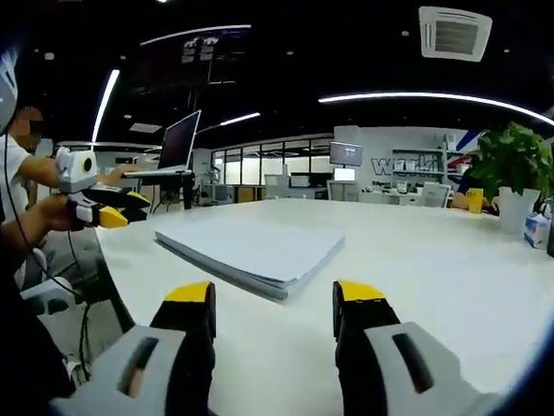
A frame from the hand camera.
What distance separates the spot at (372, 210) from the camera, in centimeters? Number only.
79.2
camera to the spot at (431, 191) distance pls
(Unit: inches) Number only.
69.6
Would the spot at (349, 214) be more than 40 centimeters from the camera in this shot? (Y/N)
Y
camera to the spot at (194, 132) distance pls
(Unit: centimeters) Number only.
65.0
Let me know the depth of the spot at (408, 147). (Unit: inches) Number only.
161.4
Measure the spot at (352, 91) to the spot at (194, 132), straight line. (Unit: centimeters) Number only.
377.7
